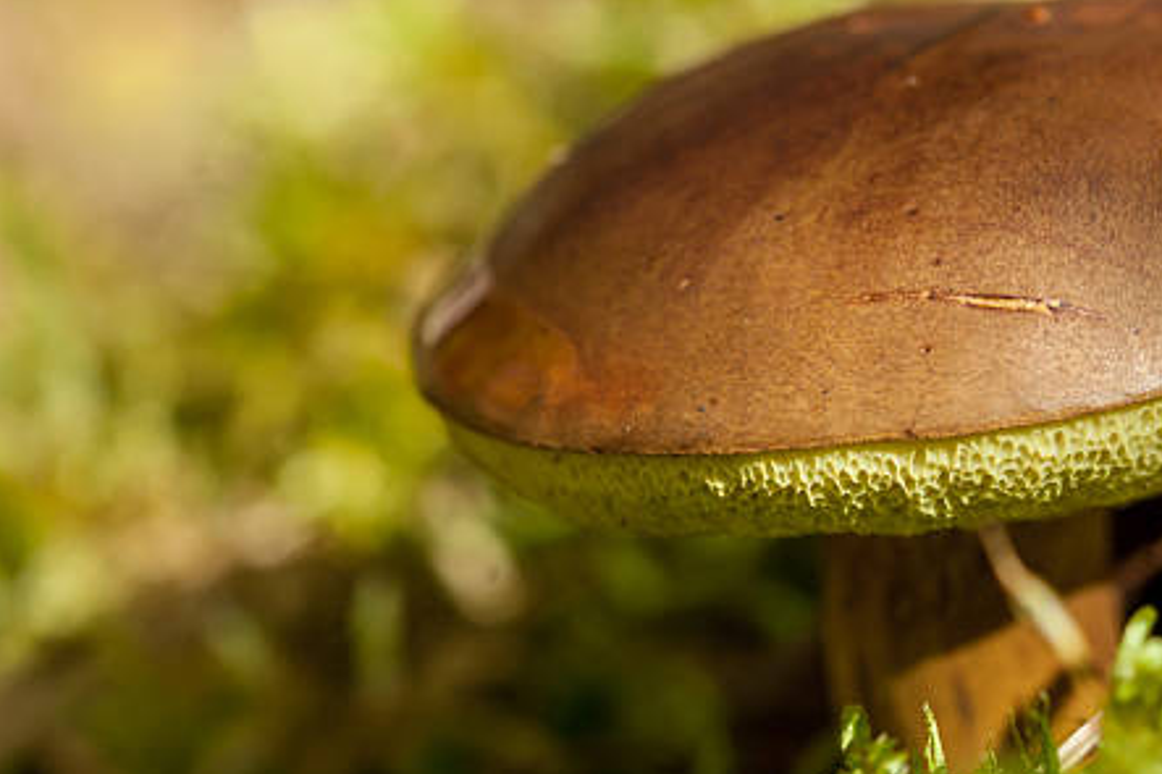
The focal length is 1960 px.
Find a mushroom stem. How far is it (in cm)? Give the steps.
Position in the image: (966, 631)
Endpoints: (824, 649), (1121, 610)
Size in pixels = sqrt((1121 - 824)^2 + (649 - 610)^2) = 300 px
Physical size ≈ 2.2 cm
Distance from the camera = focal length * physical size / size in pixels = 1960 * 2.2 / 300 = 14.4 cm
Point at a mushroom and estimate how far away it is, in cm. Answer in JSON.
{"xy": [958, 303], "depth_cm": 11.6}
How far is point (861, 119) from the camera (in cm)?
12.7
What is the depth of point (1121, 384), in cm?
11.3
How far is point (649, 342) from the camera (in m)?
0.121
